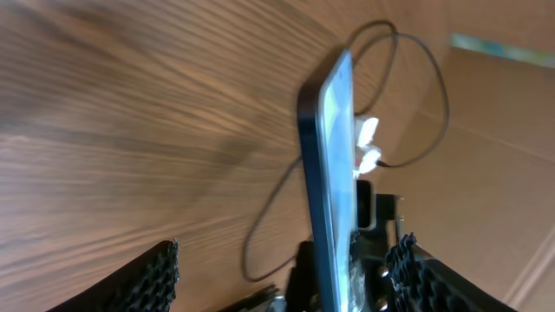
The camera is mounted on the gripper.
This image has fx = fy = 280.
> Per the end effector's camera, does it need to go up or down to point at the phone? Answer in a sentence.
Pointing the TCP at the phone means moving it in the image up.
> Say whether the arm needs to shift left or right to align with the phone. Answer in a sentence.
The phone lies to the gripper's right.
